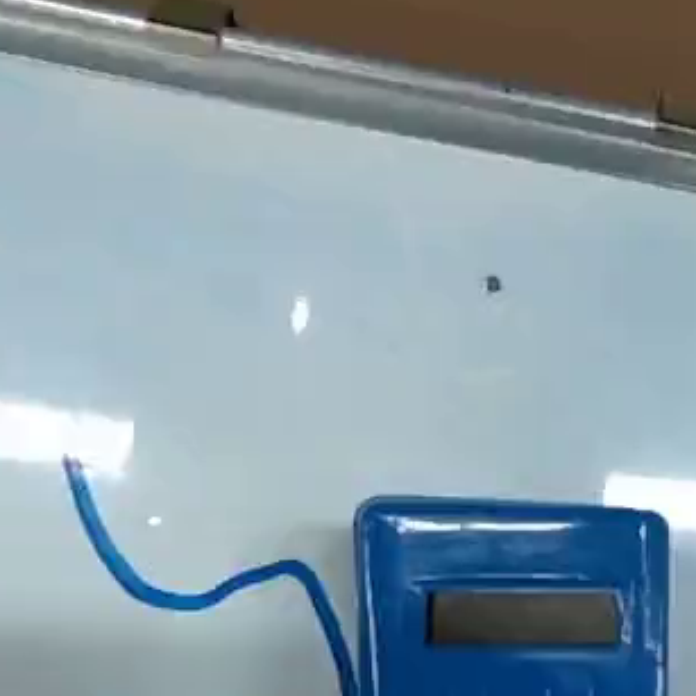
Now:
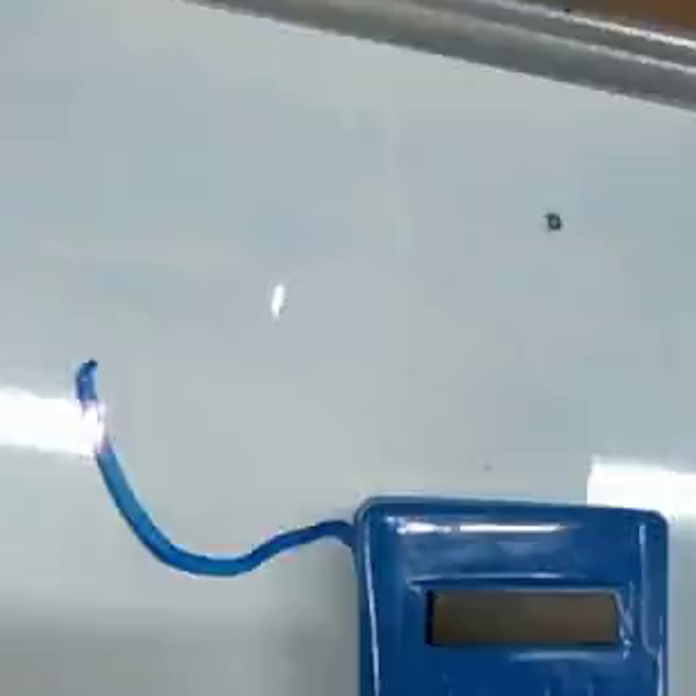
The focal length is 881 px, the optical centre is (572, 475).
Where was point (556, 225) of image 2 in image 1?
[495, 287]
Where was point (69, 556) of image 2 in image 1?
[58, 588]
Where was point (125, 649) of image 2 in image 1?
[108, 672]
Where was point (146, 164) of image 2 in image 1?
[129, 236]
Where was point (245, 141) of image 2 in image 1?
[219, 214]
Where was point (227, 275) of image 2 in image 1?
[202, 335]
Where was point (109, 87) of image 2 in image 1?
[98, 167]
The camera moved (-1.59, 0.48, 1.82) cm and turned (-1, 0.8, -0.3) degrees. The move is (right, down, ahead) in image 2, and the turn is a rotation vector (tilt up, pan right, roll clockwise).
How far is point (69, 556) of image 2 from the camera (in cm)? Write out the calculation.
In image 1: (58, 588)
Lens distortion: small
Corrected for the turn = (58, 588) rotated by (1, -0.8, 0.3) degrees = (42, 571)
Parallax in x = 42 − 69 = -27 px
Pixels from centre = 42 − 572 = -530 px
Depth = (focal length × move right − pixels from centre × move ahead) ÷ parallax = (881 × (-1.59) − (-530) × 1.82) ÷ (-27) = (-1400.79 − (-964.6)) ÷ (-27) = -436.19 ÷ (-27) = 16.2 cm
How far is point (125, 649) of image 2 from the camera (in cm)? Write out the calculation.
In image 1: (108, 672)
Lens distortion: small
Corrected for the turn = (108, 672) rotated by (1, -0.8, 0.3) degrees = (93, 655)
Parallax in x = 93 − 125 = -32 px
Pixels from centre = 93 − 572 = -479 px
Depth = (focal length × move right − pixels from centre × move ahead) ÷ parallax = (881 × (-1.59) − (-479) × 1.82) ÷ (-32) = (-1400.79 − (-871.78)) ÷ (-32) = -529.01 ÷ (-32) = 16.5 cm
